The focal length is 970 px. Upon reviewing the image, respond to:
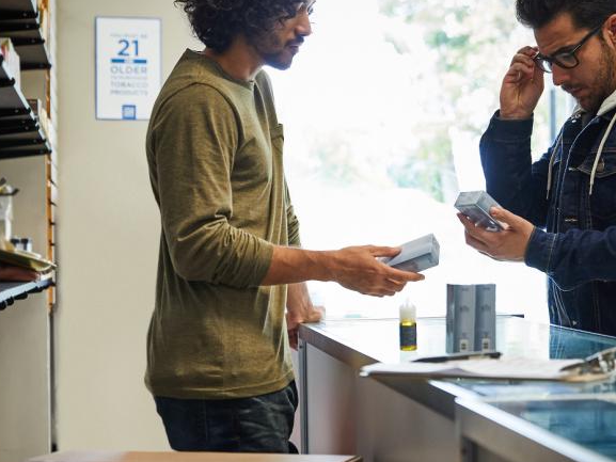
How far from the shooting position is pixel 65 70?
4173 millimetres

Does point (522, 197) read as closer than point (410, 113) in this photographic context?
Yes

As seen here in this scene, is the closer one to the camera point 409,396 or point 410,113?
point 409,396

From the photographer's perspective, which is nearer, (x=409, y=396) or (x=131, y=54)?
(x=409, y=396)

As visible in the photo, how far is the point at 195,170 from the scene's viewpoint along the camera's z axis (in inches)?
67.5

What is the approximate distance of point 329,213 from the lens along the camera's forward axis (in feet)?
14.9

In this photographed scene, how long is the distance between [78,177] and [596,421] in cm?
333

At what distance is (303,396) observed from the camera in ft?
8.81

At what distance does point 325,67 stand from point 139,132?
0.94 meters

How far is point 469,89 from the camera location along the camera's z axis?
4690mm

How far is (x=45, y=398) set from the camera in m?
2.97

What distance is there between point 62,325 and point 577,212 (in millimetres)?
2608

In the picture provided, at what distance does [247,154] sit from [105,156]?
249cm

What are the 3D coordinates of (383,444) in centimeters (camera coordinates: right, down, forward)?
(15, 42, 192)

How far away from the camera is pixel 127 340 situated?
4234mm

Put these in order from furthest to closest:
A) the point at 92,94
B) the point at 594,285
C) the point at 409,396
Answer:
the point at 92,94 > the point at 594,285 > the point at 409,396

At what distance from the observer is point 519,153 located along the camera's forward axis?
2.59 metres

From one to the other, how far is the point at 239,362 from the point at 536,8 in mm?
1145

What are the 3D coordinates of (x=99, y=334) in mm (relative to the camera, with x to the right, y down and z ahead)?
(-918, 458, 4225)

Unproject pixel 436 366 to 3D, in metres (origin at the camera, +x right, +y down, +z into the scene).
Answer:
(0.20, 0.21, 1.51)

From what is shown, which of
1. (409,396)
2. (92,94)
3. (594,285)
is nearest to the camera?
(409,396)

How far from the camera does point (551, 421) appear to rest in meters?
1.17

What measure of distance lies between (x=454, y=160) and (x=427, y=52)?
1.75 ft
